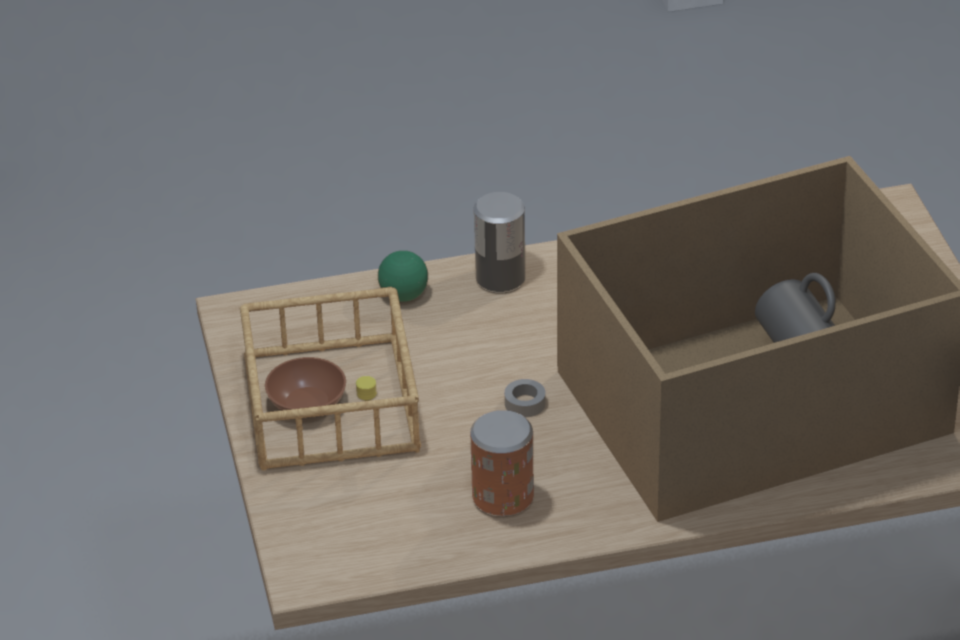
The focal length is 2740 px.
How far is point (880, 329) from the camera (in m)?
3.199
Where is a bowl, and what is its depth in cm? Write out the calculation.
Pixel: (305, 383)
Edge pixels: (265, 387), (345, 377)
Apparent size = √((345 − 265)² + (387 − 377)²) = 81 px
Actual size ≈ 10.1 cm
Distance from the camera = focal length × actual size / apparent size = 2740 × 10.1 / 81 = 341.7 cm
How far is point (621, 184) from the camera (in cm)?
513.3
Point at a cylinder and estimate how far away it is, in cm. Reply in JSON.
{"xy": [366, 388], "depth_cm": 341.7}
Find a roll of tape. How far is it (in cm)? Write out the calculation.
Pixel: (526, 390)
Edge pixels: (504, 398), (545, 398)
Apparent size = 545 − 504 = 41 px
Actual size ≈ 5.1 cm
Distance from the camera = focal length × actual size / apparent size = 2740 × 5.1 / 41 = 340.8 cm
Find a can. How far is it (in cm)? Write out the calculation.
Pixel: (499, 242)
Edge pixels: (498, 192), (500, 292)
Apparent size = √((500 − 498)² + (292 − 192)²) = 100 px
Actual size ≈ 13.3 cm
Distance from the camera = focal length × actual size / apparent size = 2740 × 13.3 / 100 = 364.4 cm
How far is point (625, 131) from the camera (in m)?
5.265
